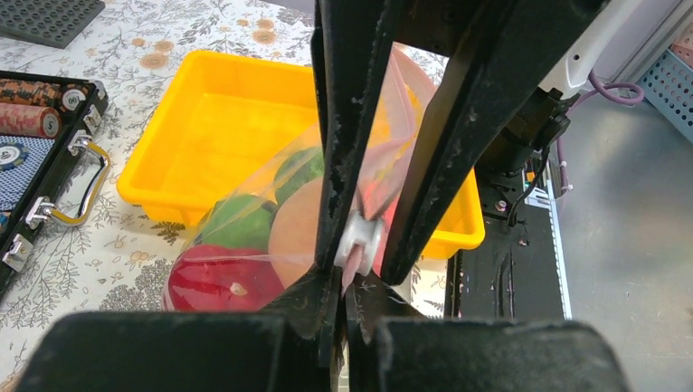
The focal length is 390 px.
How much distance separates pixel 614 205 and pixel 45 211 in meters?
0.691

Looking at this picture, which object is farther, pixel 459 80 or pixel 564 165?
pixel 564 165

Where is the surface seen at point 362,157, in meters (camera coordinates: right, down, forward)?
(0.004, -0.009, 0.089)

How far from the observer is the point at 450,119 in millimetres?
82

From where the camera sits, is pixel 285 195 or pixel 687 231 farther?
pixel 687 231

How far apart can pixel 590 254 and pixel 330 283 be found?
49.5 cm

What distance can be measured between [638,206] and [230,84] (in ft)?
1.980

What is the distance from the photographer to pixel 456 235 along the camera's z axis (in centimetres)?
39.5

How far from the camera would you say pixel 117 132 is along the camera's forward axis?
492 mm

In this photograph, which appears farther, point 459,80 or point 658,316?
point 658,316

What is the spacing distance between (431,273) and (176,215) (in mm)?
282

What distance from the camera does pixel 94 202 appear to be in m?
0.427

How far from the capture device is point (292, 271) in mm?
179

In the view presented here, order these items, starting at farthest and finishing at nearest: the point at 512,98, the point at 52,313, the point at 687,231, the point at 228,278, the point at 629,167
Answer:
the point at 629,167
the point at 687,231
the point at 52,313
the point at 228,278
the point at 512,98

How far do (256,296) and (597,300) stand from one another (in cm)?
42.7

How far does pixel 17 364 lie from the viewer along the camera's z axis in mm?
325

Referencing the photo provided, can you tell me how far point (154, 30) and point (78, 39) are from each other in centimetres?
10.9

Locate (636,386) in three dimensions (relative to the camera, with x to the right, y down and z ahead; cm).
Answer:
(29.6, 19.4, 38.9)

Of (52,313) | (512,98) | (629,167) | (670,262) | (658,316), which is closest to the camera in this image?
(512,98)

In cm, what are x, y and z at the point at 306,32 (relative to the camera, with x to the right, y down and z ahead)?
(-7.2, -29.1, 69.4)

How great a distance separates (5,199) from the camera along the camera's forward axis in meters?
0.383

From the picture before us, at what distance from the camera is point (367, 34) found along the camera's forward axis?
0.248ft

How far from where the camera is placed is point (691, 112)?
0.645 metres
